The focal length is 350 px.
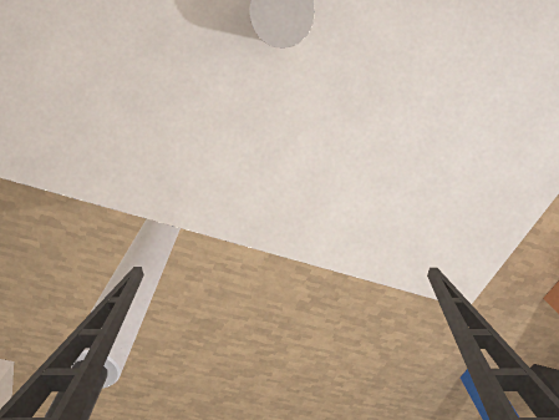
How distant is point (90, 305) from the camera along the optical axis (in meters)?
1.571

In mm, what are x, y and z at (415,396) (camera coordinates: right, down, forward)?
(755, 1036, 1969)

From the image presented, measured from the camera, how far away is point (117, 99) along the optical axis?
392 mm

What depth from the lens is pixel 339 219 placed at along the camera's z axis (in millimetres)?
476

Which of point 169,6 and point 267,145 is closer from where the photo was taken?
point 169,6

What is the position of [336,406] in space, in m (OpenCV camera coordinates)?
(0.320, 1.092, 1.981)

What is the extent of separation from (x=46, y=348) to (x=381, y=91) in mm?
1916

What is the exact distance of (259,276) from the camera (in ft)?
5.012

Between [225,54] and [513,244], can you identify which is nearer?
[225,54]

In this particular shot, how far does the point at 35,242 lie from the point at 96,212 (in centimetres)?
29.0

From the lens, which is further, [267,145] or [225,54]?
[267,145]

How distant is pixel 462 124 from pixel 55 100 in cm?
46.7

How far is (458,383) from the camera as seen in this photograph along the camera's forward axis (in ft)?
6.324

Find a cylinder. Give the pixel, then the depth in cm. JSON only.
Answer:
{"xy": [281, 11], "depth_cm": 29.8}

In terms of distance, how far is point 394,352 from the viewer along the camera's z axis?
1788 millimetres

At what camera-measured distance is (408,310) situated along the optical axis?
165.8cm

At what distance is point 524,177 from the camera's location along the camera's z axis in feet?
1.493

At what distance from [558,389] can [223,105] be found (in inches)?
87.78
